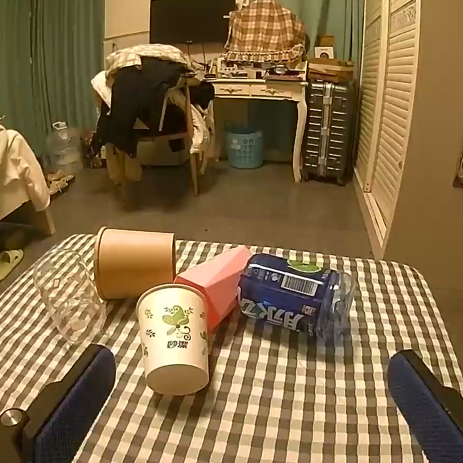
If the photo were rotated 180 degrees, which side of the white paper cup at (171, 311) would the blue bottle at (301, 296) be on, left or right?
left
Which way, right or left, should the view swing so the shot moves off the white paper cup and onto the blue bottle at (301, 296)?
right
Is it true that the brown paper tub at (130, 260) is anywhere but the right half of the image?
yes
